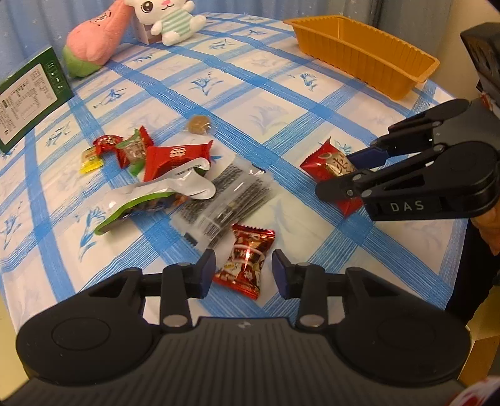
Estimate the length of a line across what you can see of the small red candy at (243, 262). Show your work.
True size ≈ 4.9 cm
Endpoints: (235, 290), (254, 227)
Size in pixels = √((254 - 235)² + (290 - 227)²) = 66 px
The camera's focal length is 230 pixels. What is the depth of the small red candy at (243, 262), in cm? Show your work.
Depth = focal length × true size / size in pixels = 230 × 4.9 / 66 = 17.1 cm
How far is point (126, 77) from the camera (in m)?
0.358
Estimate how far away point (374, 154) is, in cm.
17.1
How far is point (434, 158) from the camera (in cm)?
10.4
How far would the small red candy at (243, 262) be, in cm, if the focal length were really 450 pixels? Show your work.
Depth = focal length × true size / size in pixels = 450 × 4.9 / 66 = 33.4 cm
